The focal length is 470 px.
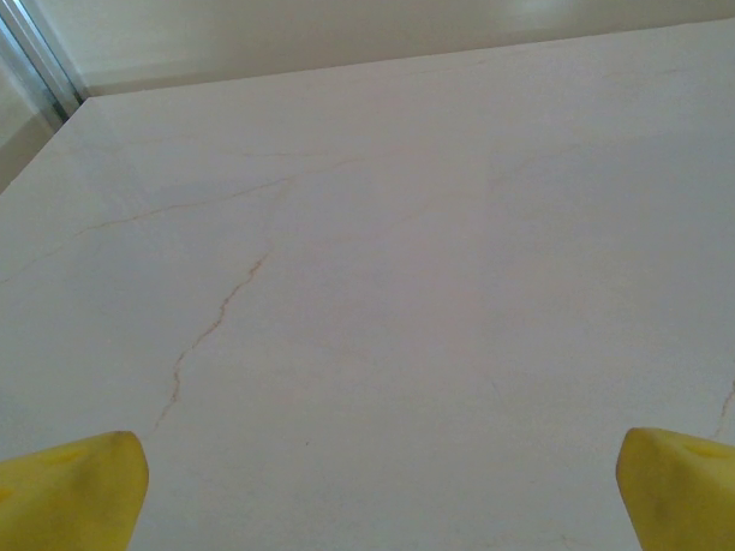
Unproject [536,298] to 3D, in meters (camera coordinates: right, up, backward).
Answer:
(0.072, -0.010, -0.201)

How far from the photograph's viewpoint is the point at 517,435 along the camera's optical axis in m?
0.16

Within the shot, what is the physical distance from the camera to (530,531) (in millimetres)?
142

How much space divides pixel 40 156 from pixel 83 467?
369 millimetres

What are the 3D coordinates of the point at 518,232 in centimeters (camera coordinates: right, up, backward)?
(7.3, 2.1, -22.9)

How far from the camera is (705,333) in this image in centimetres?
17.8

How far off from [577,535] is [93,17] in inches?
19.53

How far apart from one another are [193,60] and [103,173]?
0.16m

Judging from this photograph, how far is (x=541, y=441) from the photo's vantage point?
0.525 ft

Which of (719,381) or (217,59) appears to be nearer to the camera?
(719,381)

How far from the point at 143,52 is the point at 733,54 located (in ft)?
1.51

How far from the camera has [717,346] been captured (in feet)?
0.57

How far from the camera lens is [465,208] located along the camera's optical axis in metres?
0.25

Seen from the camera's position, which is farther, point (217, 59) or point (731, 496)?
point (217, 59)

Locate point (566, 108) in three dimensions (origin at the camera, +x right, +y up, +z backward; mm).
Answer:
(127, 106, -298)

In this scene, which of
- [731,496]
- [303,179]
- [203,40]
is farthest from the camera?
[203,40]

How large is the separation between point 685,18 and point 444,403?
15.80 inches

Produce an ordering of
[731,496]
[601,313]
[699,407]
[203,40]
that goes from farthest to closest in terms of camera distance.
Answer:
1. [203,40]
2. [601,313]
3. [699,407]
4. [731,496]

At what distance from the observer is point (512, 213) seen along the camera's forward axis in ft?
0.79

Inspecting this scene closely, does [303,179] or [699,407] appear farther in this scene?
[303,179]

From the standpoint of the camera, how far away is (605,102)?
29.7cm

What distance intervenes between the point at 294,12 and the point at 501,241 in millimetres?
290

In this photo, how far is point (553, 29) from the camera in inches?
15.42
